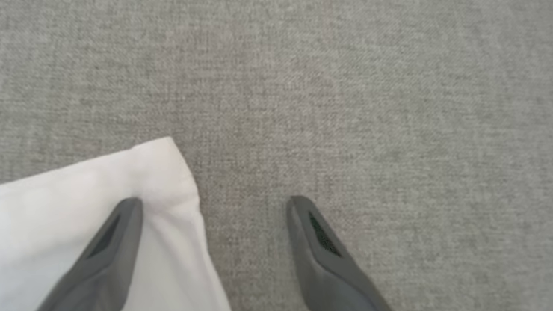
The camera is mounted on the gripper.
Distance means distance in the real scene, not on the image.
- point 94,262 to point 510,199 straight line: 0.117 metres
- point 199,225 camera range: 0.093 metres
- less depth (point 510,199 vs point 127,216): point 127,216
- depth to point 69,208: 0.090 metres
